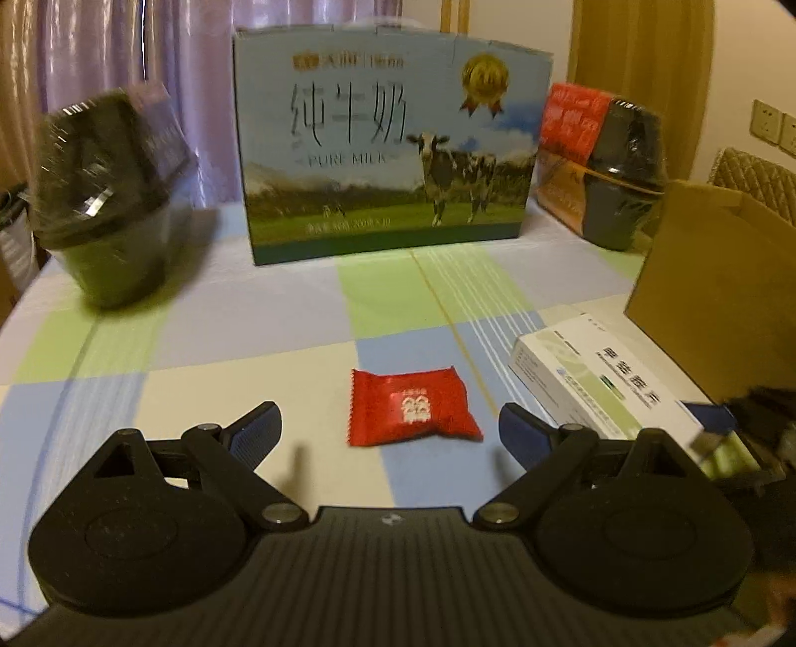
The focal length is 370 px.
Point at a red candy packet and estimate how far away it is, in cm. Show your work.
Pixel: (391, 407)
Opposite edges: (351, 408), (467, 404)
Apparent size = √((467 - 351)² + (408 - 404)²) = 116 px
Physical size ≈ 6.2 cm
Depth = focal length · physical size / apparent size = 370 · 6.2 / 116 = 19.8 cm
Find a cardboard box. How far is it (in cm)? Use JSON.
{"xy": [382, 138], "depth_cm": 27.1}
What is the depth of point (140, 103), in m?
0.200
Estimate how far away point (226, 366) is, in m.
0.220
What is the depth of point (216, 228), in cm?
36.9
